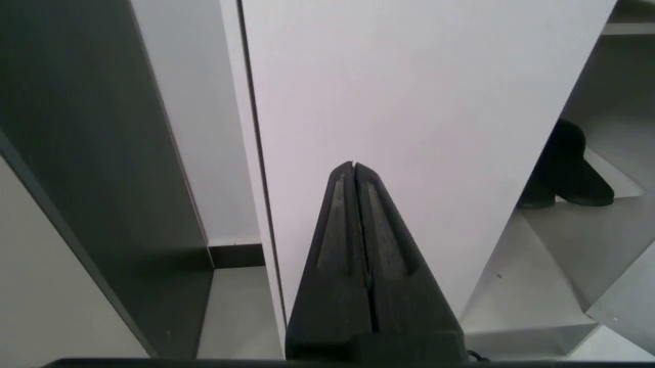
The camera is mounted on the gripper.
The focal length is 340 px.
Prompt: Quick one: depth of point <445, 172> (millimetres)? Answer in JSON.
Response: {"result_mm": 323}

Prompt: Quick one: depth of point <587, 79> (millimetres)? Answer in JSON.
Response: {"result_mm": 544}

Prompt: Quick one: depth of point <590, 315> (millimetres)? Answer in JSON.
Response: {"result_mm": 542}

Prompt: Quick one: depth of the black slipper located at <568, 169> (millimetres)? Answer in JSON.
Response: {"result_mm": 471}

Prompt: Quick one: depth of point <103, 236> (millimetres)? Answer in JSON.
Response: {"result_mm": 384}

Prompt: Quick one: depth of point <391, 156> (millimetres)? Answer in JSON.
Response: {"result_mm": 309}

